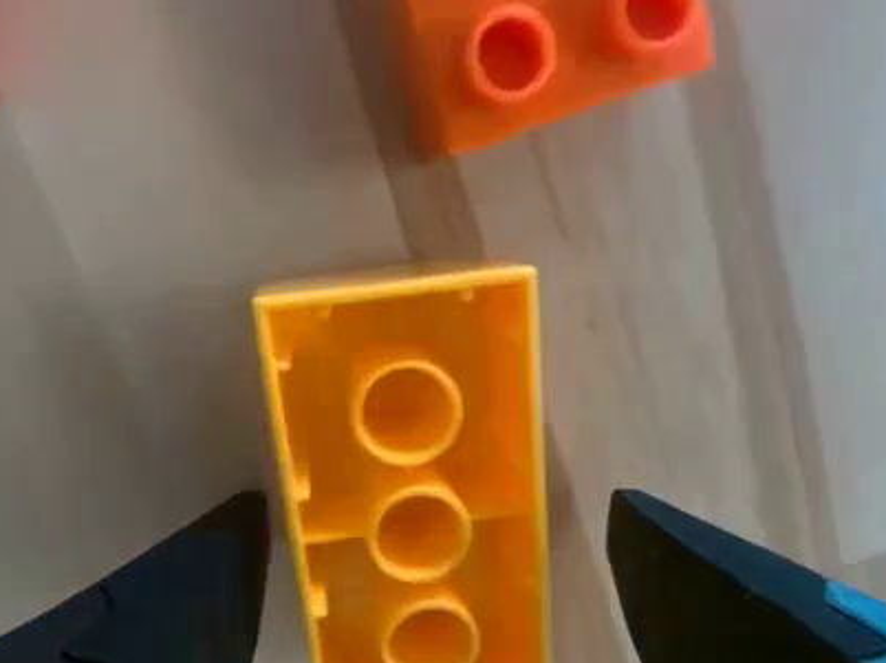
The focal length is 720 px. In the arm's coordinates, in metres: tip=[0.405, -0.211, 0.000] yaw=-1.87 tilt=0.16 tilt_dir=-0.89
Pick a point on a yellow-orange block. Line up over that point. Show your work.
Yellow-orange block: pixel (408, 419)
Spot straight below the gripper: (447, 519)
Offset right in the image: about -0.009 m
Offset up in the image: about 0.021 m
Image right, in the arm's axes = (cos(yaw), sin(yaw)) = (cos(-1.87), sin(-1.87)) = (-0.295, -0.956)
Image up, in the arm's axes = (-sin(yaw), cos(yaw)) = (0.956, -0.295)
Move = offset right * image right + offset up * image up = -0.009 * (-0.295, -0.956) + 0.021 * (0.956, -0.295) = (0.023, 0.002) m
Target = tip + move = (0.405, -0.211) + (0.023, 0.002) = (0.428, -0.209) m
Distance to move = sqrt(0.023^2 + 0.002^2) = 0.023 m
Lined up before the move (within 0.02 m)? 0.023 >= 0.02, so no
